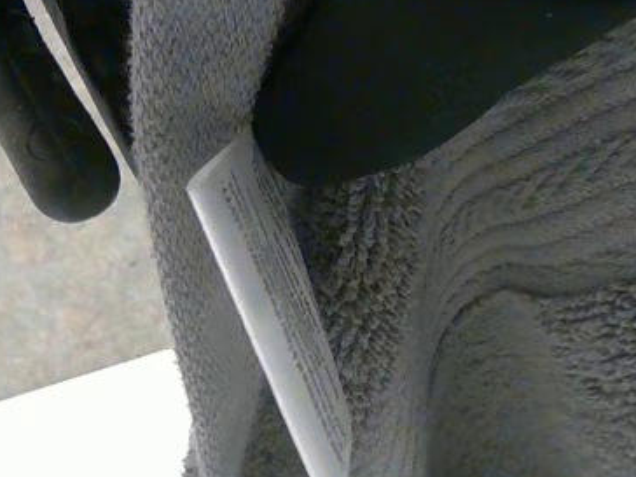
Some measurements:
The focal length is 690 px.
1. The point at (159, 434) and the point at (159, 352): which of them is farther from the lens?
the point at (159, 352)
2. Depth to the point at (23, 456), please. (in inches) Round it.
22 inches
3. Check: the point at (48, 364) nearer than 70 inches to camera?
yes
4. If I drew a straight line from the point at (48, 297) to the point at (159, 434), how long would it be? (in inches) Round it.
9 inches
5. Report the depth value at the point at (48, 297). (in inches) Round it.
27 inches
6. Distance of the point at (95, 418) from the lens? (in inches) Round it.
24 inches
